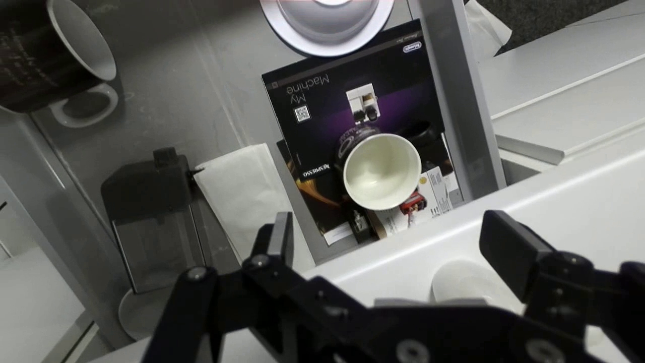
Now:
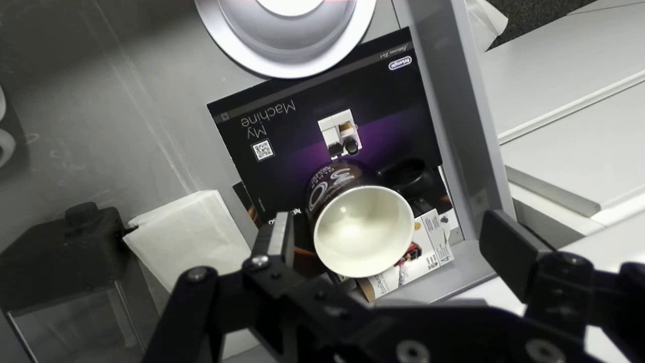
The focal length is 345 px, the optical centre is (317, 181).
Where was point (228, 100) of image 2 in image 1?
[278, 72]
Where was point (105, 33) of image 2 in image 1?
[191, 17]
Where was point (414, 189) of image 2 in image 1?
[420, 142]
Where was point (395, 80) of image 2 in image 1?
[408, 61]
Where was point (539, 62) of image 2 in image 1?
[535, 63]
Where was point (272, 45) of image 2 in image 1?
[315, 29]
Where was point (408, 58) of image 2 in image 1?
[418, 43]
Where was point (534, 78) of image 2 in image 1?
[528, 75]
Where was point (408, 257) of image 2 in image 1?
[416, 207]
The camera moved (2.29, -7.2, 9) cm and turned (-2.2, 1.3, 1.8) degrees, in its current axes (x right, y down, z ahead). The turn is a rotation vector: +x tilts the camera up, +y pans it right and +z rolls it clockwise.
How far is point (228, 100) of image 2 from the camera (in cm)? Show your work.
Match in image 1: (278, 72)
Lens distortion: small
With the camera's turn undone = (278, 72) rotated by (2.2, -1.3, -1.8) degrees = (266, 58)
Parallax in y = 58 - 100 = -42 px
Pixels from centre = 58 - 181 = -123 px
Depth = (focal length * move down - pixels from centre * move ahead) / parallax = (345 * (-7.2) - (-123) * 9) / (-42) = (-2484 - (-1107)) / (-42) = -1377 / (-42) = 32.8 cm
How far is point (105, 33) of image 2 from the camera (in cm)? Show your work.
Match in image 1: (191, 17)
Lens distortion: small
With the camera's turn undone = (191, 17) rotated by (2.2, -1.3, -1.8) degrees = (174, 3)
Parallax in x = 174 - 105 = 69 px
Pixels from centre = 174 - 317 = -143 px
Depth = (focal length * move right - pixels from centre * move ahead) / parallax = (345 * 2.29 - (-143) * 9) / 69 = (790.05 - (-1287)) / 69 = 2077.05 / 69 = 30.1 cm
